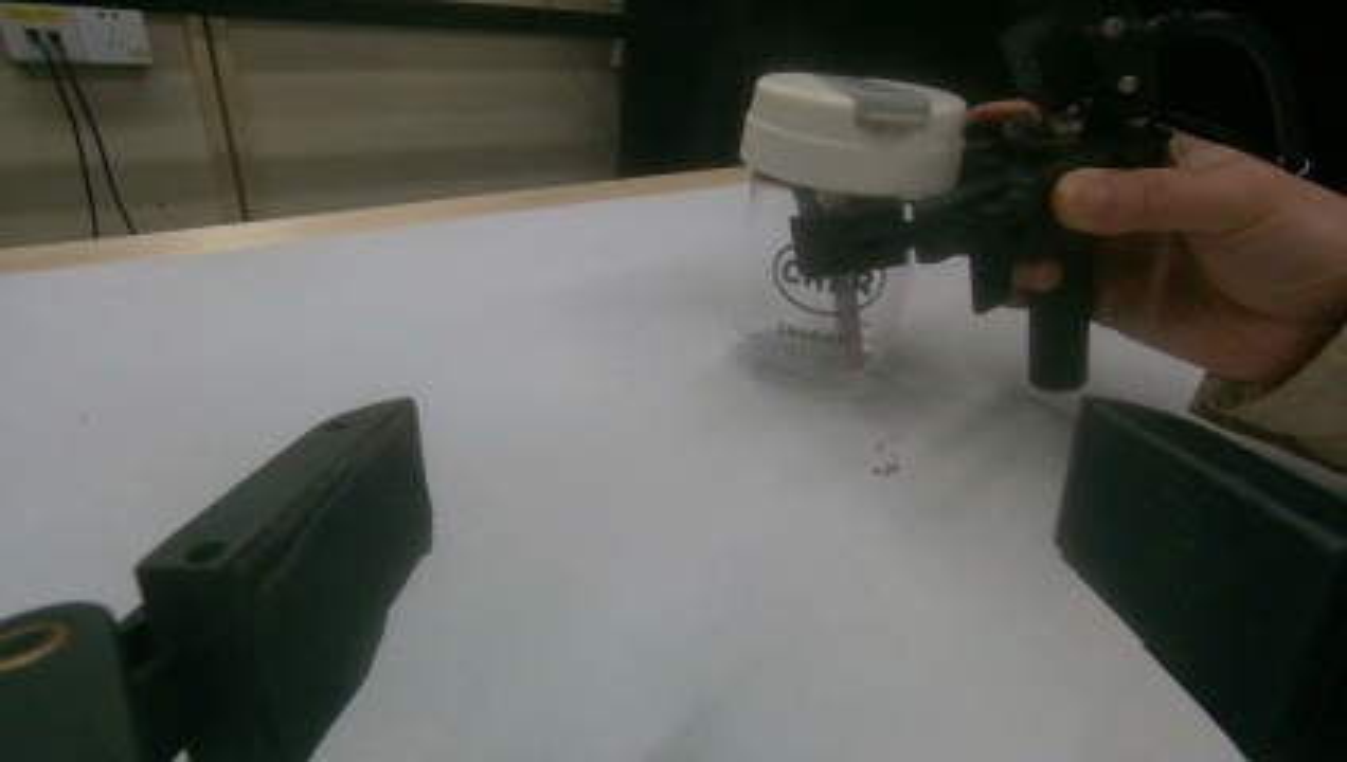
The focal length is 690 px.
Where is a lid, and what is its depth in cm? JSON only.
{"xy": [859, 134], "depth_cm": 22.9}
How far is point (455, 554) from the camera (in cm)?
19.7
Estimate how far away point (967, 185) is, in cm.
23.8
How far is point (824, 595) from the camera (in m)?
0.20
